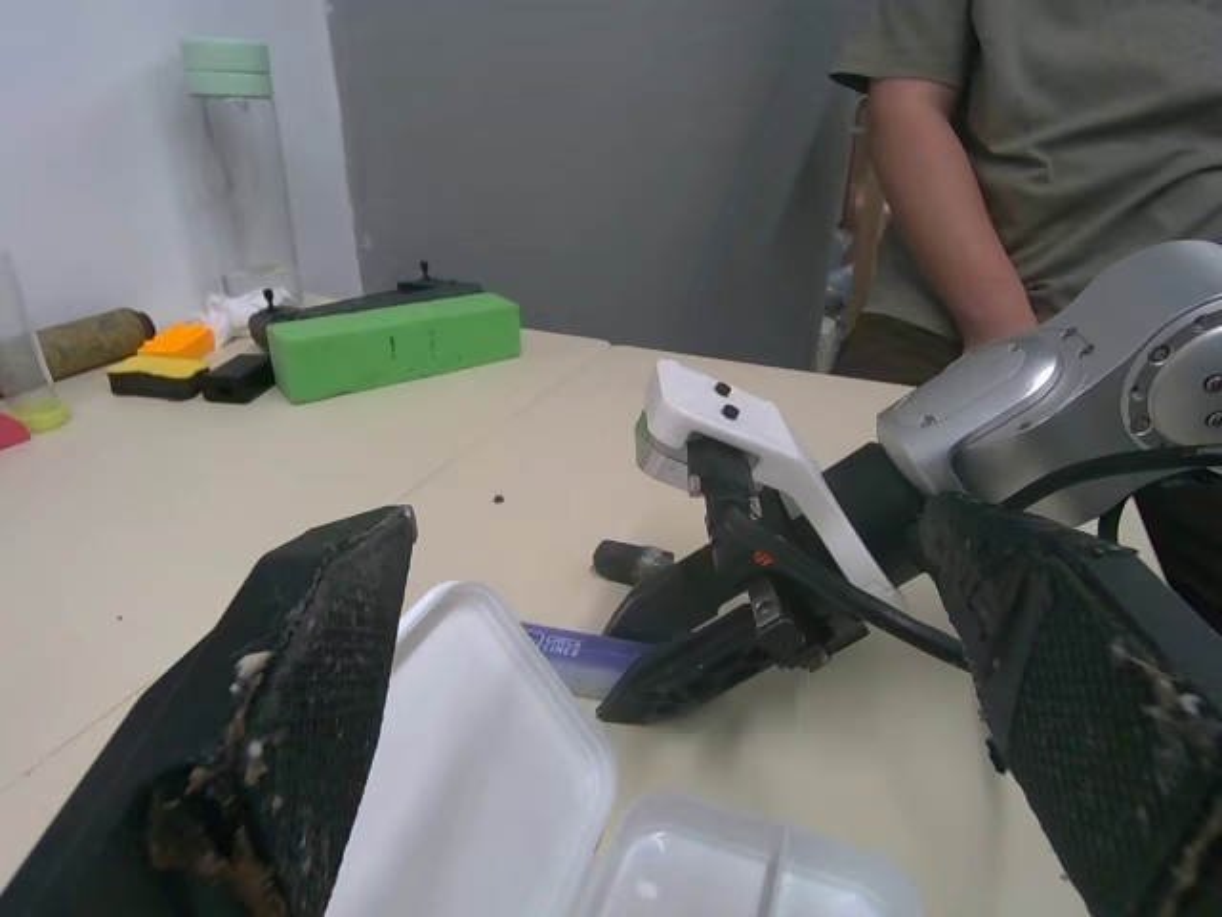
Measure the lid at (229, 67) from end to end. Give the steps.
Physical span ≈ 6.8 cm
Opposite edges: (184, 67), (270, 67)
Span in pixels = 270 − 184 = 86 px
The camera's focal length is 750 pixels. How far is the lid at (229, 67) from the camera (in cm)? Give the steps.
Distance = focal length × physical span / span in pixels = 750 × 6.8 / 86 = 59.3 cm
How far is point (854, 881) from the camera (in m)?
0.219
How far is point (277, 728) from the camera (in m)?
0.061
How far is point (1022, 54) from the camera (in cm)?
68.9
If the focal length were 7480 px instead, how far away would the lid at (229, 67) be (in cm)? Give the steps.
Distance = focal length × physical span / span in pixels = 7480 × 6.8 / 86 = 591.4 cm
